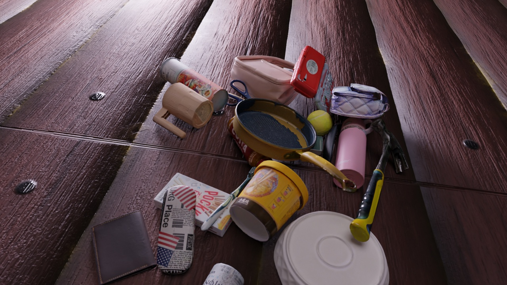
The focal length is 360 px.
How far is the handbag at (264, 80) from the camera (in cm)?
107.3
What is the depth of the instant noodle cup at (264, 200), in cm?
68.8
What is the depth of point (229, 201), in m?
0.709
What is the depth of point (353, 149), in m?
0.805
